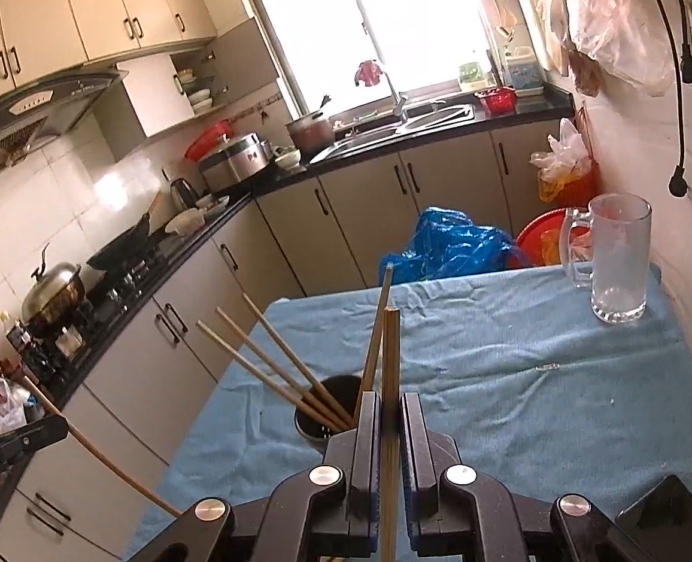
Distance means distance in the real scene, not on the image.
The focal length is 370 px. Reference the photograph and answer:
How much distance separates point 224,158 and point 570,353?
160.8 cm

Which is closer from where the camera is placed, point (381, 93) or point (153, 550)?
point (153, 550)

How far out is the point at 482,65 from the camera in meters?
1.504

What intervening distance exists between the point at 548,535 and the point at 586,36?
0.654m

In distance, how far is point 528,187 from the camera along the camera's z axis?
127.5 cm

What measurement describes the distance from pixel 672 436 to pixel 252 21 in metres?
2.306

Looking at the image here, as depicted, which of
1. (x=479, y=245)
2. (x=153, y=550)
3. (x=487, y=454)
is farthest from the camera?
(x=479, y=245)

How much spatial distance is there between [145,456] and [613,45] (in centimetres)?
152.5

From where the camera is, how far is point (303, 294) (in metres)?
1.970

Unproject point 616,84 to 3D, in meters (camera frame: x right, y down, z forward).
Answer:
(0.596, -0.472, 0.581)

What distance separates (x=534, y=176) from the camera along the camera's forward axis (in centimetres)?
124.4

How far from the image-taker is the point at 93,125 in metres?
1.393

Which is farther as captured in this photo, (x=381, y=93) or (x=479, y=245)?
(x=381, y=93)

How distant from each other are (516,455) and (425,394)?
0.141 m

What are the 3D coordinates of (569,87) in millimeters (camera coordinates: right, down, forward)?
(774, -719, 1008)

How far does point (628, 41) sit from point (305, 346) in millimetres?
731

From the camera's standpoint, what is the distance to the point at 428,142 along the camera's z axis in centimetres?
131.4

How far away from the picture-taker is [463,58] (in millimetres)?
1575

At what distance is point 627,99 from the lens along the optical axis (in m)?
0.555

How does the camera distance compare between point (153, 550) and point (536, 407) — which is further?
point (536, 407)

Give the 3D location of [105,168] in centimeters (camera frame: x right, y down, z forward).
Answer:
(-120.0, -57.0, 147.4)

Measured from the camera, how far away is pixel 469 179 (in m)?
1.346

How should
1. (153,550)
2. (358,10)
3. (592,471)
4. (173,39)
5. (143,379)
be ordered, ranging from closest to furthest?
(153,550)
(592,471)
(143,379)
(173,39)
(358,10)
